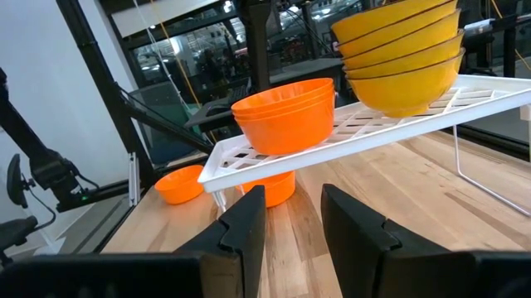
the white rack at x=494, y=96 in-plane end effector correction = 9.0 in right, 0.4 in up
